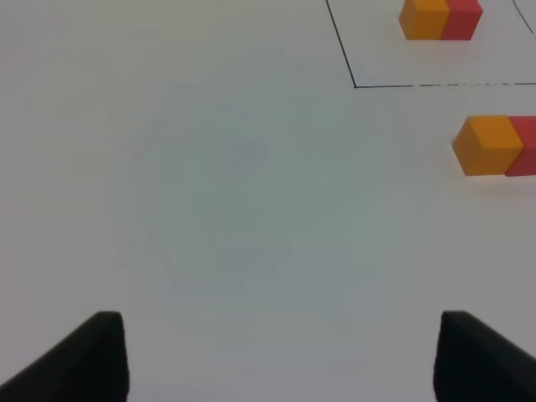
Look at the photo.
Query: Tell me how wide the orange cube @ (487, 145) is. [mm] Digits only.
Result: 50
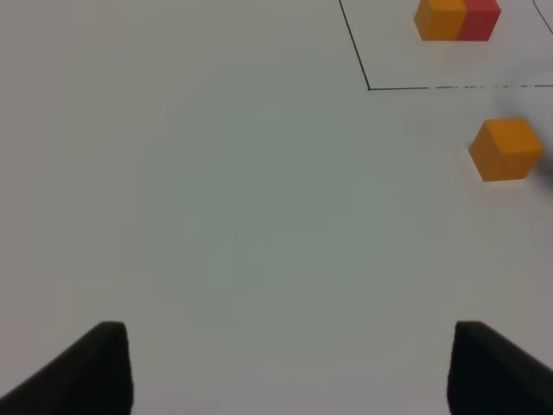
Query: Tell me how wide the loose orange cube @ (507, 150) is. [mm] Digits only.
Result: 51
